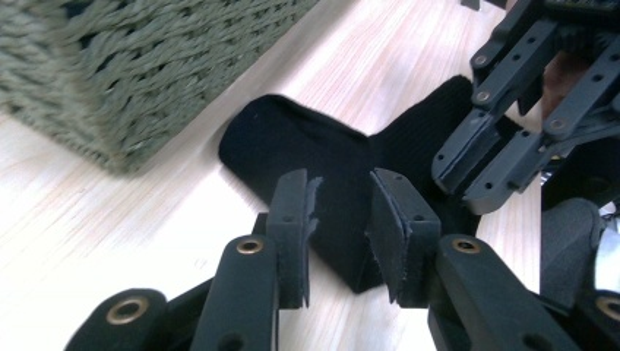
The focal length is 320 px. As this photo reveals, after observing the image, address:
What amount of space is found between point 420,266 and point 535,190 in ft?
0.58

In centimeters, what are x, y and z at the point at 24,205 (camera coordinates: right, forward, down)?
(-11.6, 12.8, 1.2)

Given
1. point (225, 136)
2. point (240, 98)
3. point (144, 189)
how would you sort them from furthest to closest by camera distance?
point (240, 98), point (225, 136), point (144, 189)

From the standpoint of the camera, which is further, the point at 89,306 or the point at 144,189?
the point at 144,189

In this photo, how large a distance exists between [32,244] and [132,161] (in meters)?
0.05

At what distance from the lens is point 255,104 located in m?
0.18

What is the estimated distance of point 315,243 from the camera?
13.5 cm

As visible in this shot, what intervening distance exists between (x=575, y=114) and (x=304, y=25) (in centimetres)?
18.2

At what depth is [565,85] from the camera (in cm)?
16.1

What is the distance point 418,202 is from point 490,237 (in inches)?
4.79

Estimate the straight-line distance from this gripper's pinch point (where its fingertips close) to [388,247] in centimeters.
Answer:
3.7

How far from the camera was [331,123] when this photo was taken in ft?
0.61

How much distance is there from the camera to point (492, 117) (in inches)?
5.97

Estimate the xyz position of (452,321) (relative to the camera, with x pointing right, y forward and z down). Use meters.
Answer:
(0.029, 0.064, 0.030)

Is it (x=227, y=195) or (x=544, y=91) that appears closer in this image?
(x=227, y=195)

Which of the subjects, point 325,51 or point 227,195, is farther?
point 325,51

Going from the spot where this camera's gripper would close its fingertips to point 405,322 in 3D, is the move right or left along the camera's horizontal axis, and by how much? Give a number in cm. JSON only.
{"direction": "right", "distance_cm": 3.2}

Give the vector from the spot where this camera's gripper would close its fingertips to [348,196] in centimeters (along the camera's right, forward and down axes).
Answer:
(0.9, 4.2, 0.3)

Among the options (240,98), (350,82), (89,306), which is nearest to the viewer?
(89,306)

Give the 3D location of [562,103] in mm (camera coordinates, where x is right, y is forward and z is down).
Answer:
(106, 132, -31)

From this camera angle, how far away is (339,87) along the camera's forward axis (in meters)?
0.21

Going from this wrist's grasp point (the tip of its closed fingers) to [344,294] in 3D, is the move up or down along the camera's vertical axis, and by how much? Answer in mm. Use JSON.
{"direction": "down", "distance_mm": 44}

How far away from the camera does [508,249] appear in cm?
17.2

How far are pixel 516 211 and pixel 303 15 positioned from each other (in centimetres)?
20.3

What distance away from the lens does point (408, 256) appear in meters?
0.07

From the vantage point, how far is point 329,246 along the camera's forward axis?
13.3 cm

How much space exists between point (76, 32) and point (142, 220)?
0.07 meters
